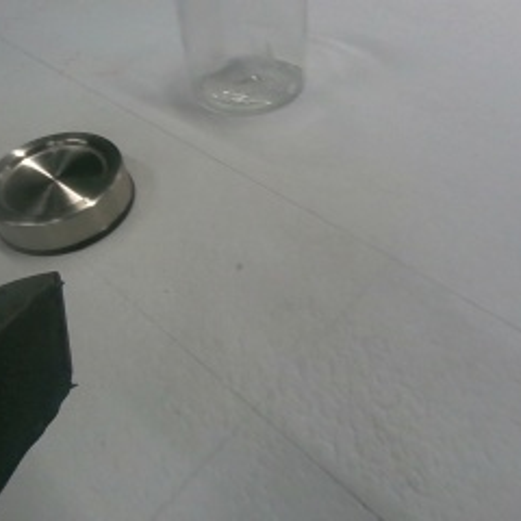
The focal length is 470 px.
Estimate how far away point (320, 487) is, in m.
0.155
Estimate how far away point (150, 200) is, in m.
0.246
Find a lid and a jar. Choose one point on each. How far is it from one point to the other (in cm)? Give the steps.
Lid: pixel (57, 189), depth ≈ 22.9 cm
Jar: pixel (242, 53), depth ≈ 27.1 cm
Offset across the image ≈ 12.3 cm
Depth offset = 27.1 − 22.9 = 4.2 cm
Total distance = √(offset across the image² + depth offset²) = √(12.3² + 4.2²) = 13.0 cm
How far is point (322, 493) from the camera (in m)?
0.153
